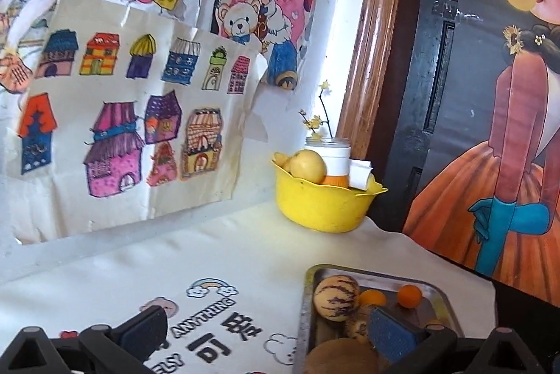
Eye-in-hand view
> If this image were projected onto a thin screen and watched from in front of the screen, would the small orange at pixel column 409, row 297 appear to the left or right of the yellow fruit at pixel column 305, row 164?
right
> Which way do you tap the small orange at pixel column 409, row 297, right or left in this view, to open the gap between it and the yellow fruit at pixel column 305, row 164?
right
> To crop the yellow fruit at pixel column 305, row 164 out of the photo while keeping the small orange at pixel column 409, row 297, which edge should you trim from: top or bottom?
top
